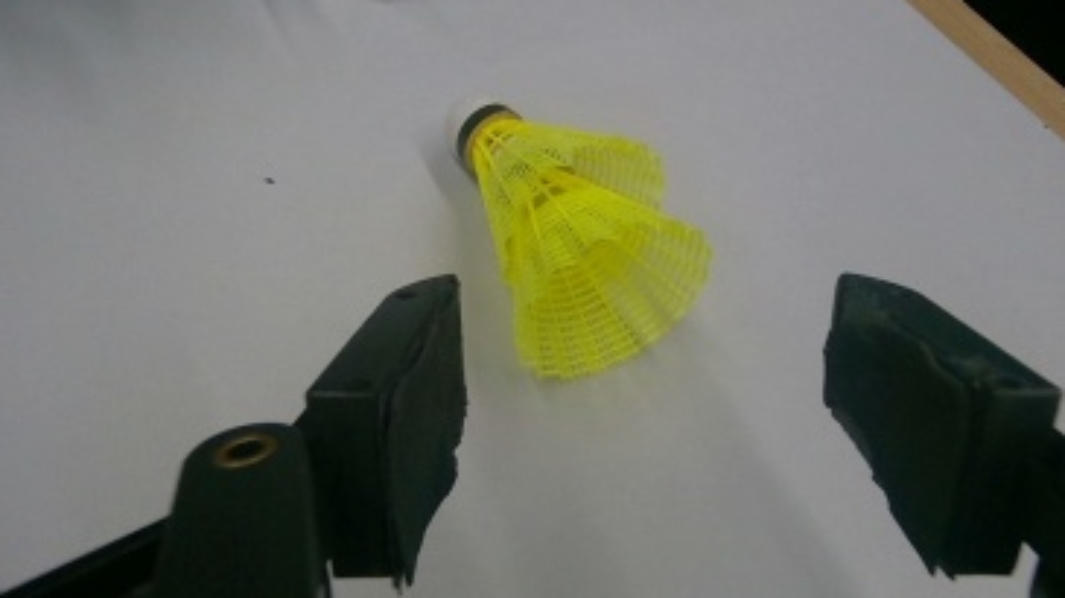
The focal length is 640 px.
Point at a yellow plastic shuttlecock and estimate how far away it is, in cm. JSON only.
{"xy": [625, 284], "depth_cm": 22.2}
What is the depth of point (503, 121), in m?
0.222
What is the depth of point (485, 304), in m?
0.211
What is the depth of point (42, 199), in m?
0.195
